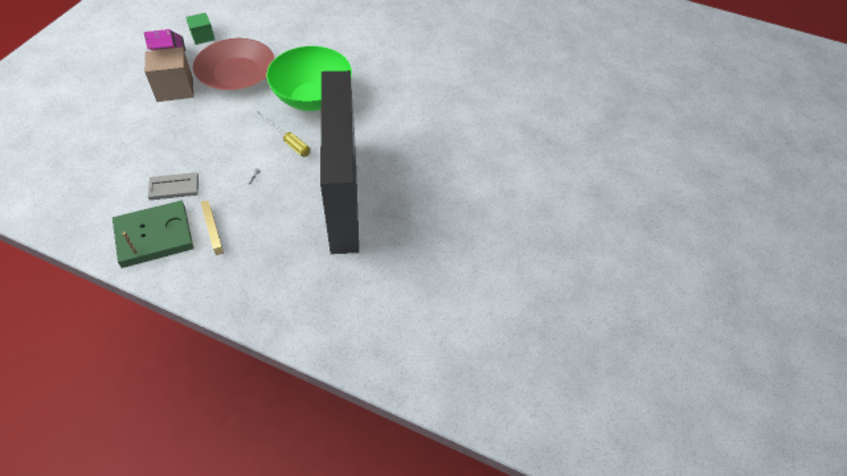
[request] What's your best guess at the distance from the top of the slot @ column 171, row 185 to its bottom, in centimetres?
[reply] approximately 0.4 centimeters
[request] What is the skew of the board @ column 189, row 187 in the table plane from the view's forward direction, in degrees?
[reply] approximately 77°
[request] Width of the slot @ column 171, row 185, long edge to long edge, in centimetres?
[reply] approximately 2.1 centimeters
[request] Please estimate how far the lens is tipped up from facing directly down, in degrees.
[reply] approximately 36°
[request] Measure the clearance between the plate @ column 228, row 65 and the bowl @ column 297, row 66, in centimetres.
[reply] approximately 2.6 centimeters
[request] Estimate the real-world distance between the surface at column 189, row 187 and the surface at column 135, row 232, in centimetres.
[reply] approximately 11.2 centimeters
